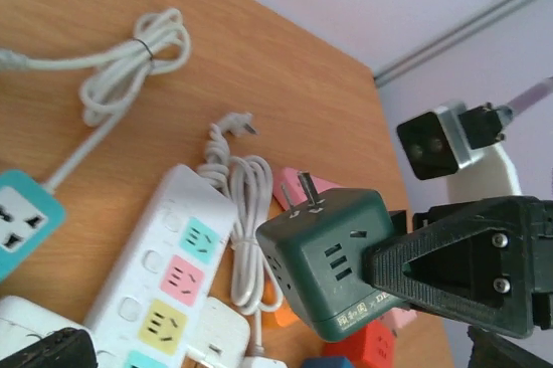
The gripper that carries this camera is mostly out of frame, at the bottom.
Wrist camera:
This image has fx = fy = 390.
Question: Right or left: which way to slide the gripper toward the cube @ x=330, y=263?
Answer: Right.

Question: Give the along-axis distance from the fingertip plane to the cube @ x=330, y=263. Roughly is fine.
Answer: 78 millimeters.

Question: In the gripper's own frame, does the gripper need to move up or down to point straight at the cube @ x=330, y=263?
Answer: Down.

